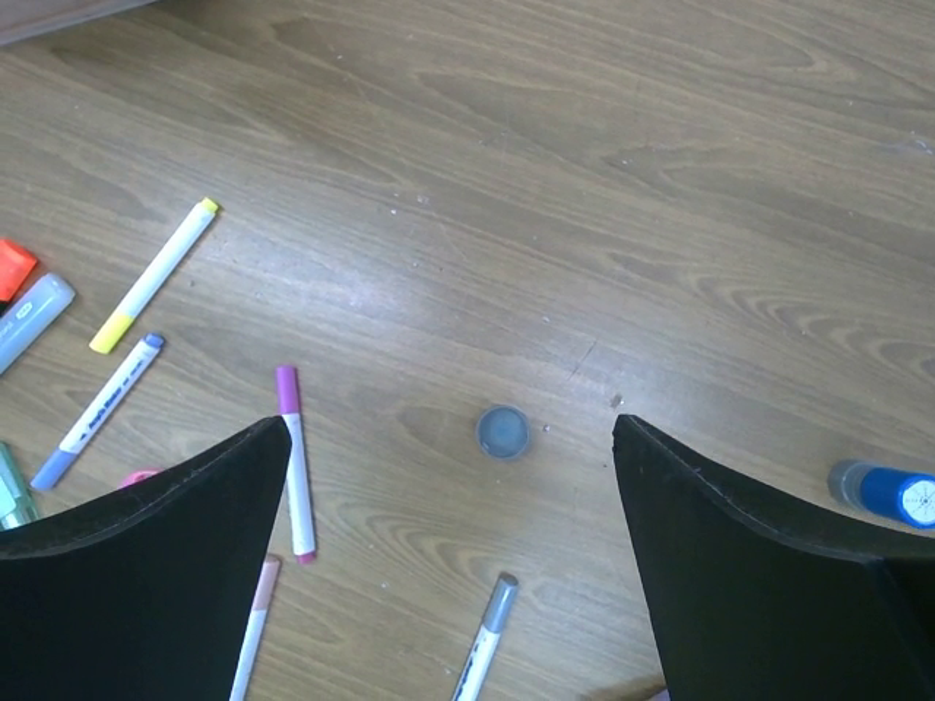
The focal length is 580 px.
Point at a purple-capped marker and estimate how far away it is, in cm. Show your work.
Location: (148, 349)
Endpoints: (38, 488), (158, 335)
Span in pixels = √((158 - 38)² + (488 - 335)²) = 194 px
Actual span ≈ 12.3 cm
Depth = focal length × actual span / span in pixels = 580 × 12.3 / 194 = 36.8 cm
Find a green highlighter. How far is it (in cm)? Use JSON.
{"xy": [18, 510], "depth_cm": 36.0}
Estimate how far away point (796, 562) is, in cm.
6.4
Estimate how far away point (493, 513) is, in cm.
35.5
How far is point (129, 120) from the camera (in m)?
0.387
